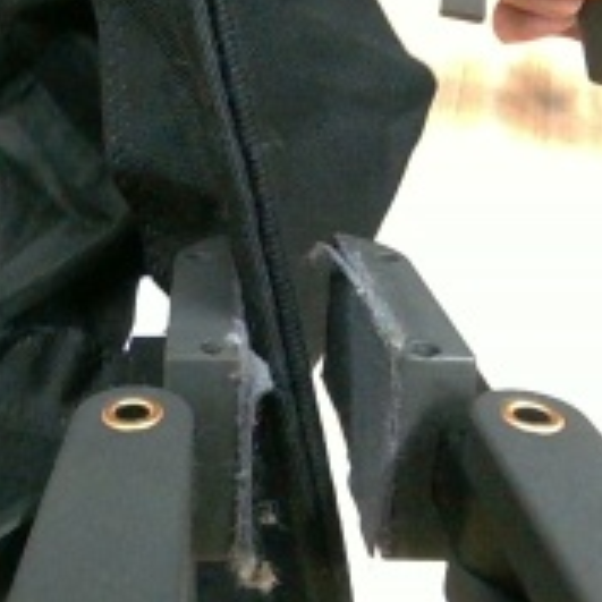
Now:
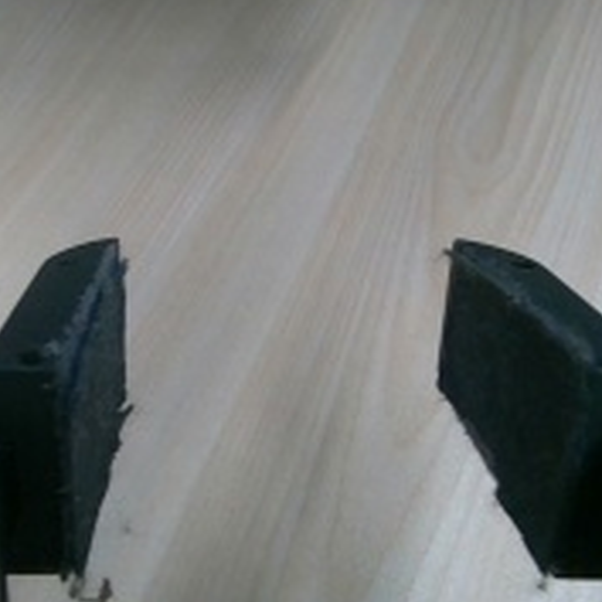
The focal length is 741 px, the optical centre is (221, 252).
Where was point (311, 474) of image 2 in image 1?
out of view
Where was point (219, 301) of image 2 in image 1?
out of view
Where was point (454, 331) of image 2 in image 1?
on the gripper
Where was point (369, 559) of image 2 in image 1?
out of view
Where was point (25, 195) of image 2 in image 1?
out of view
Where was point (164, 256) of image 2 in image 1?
out of view
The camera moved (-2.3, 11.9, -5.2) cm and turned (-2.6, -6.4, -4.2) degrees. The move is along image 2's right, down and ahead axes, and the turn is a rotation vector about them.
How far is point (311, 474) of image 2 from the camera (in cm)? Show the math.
Match in image 1: out of view, so can't triangulate
Depth by eye ≈ 16.4 cm
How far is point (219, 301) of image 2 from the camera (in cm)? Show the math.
Match in image 1: out of view, so can't triangulate
Depth by eye ≈ 19.0 cm
